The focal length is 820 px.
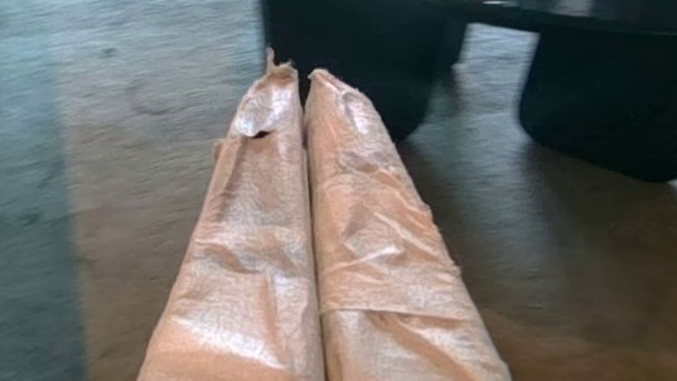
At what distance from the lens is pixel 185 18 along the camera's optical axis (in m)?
1.432

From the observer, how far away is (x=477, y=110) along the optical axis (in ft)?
4.270

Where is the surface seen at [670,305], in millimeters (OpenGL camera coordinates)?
(389, -137, -1049)

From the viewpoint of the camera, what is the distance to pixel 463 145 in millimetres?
1234

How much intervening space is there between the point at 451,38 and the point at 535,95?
0.204 m

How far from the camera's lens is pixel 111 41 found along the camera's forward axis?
1.357m

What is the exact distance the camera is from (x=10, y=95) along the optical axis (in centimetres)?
122.3

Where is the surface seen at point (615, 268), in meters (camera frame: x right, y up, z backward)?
(0.339, -0.096, -1.085)

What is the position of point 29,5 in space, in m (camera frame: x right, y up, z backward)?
(-0.572, 0.339, -1.429)

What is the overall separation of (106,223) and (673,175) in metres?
0.776

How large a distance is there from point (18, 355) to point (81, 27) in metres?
0.698

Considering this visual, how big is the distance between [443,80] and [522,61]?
0.521 ft

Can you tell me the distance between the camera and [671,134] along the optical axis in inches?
45.50

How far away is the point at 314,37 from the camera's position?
3.264ft

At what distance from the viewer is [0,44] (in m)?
1.322

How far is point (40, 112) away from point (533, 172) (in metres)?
0.733

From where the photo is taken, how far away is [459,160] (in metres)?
1.209

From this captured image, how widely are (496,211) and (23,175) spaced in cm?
64.9
